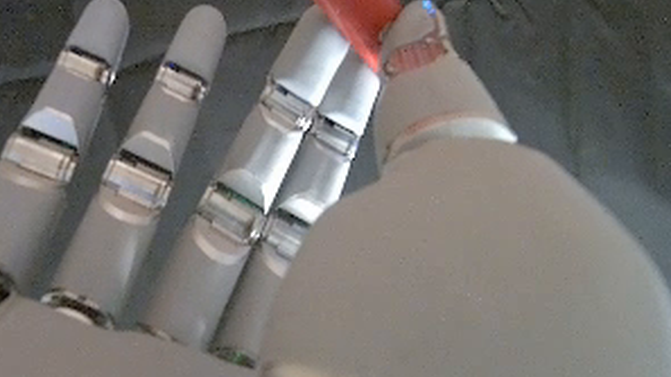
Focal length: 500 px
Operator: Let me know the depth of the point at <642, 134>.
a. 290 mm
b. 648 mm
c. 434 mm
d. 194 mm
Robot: b
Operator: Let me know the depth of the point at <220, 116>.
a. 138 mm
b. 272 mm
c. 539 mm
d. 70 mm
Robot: c
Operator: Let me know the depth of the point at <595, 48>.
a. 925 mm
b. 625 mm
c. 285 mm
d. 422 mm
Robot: b
